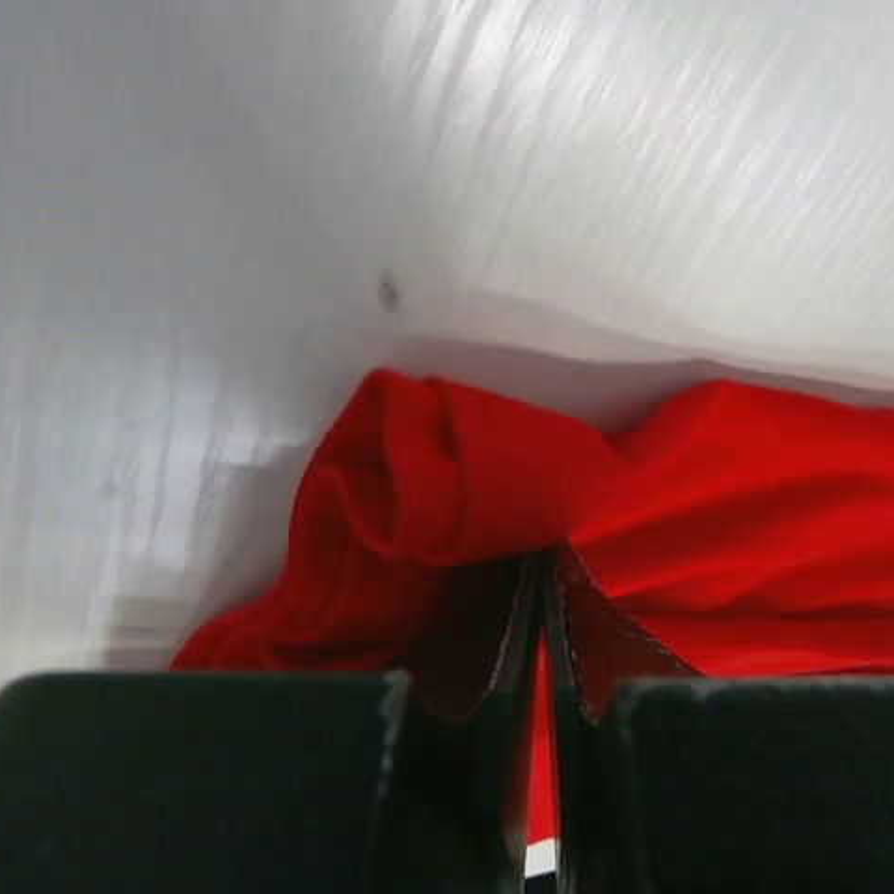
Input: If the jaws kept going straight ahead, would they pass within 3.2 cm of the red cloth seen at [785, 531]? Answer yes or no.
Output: no
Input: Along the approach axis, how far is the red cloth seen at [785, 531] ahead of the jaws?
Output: 0.9 cm
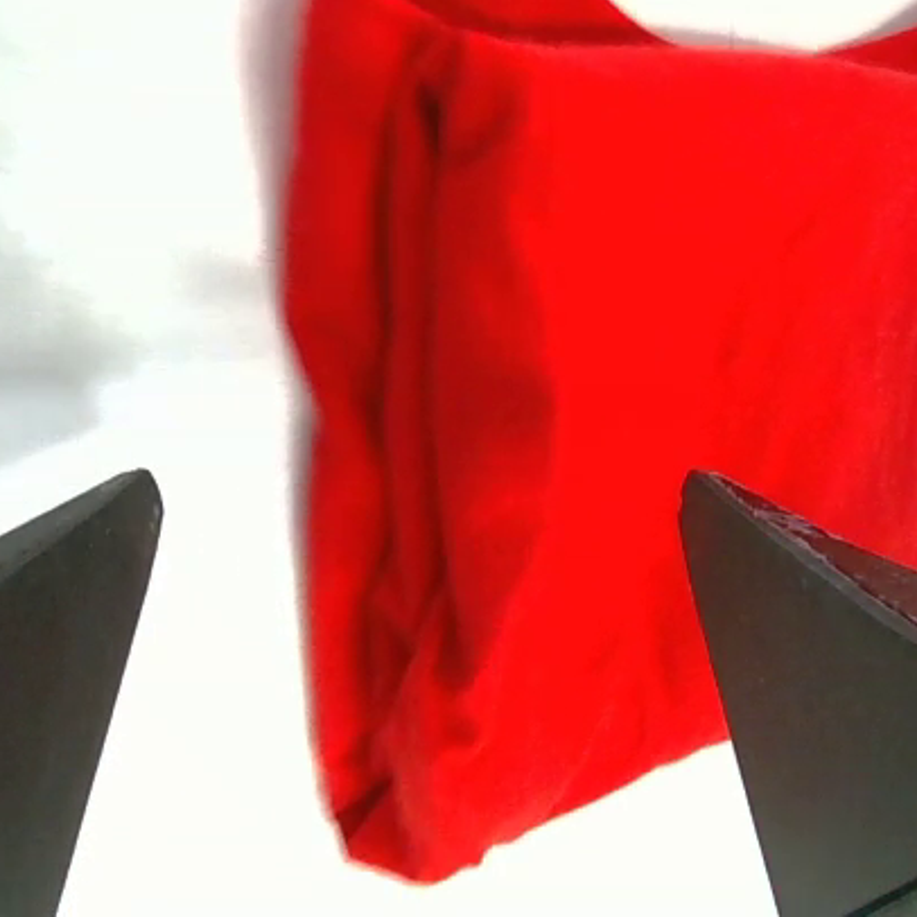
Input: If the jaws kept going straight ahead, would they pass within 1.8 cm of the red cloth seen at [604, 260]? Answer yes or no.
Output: no
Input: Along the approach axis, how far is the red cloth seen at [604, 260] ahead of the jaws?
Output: 3.9 cm
